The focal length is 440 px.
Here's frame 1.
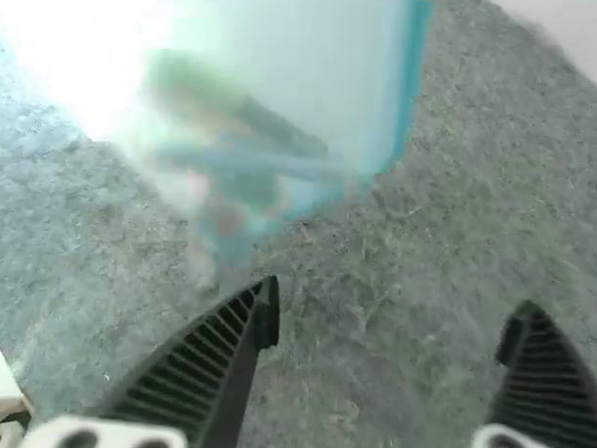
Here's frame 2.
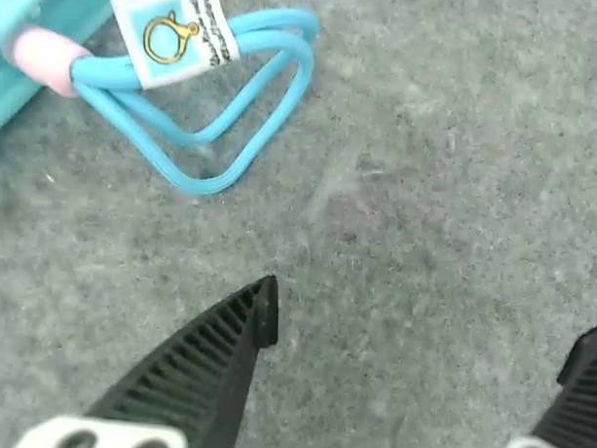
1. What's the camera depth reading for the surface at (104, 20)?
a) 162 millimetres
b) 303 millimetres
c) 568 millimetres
a
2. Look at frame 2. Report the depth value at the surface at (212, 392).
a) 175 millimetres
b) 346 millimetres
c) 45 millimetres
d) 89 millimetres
d
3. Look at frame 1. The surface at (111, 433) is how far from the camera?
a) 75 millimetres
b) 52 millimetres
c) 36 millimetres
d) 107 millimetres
a
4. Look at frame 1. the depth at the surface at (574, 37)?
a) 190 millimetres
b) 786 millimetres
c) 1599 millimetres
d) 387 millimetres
d
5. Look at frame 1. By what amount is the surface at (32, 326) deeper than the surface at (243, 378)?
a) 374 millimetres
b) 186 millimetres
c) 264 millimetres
b
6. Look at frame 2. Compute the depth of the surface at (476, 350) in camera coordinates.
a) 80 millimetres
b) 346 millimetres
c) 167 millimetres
c
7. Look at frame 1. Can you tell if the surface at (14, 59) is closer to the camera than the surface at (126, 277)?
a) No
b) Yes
a
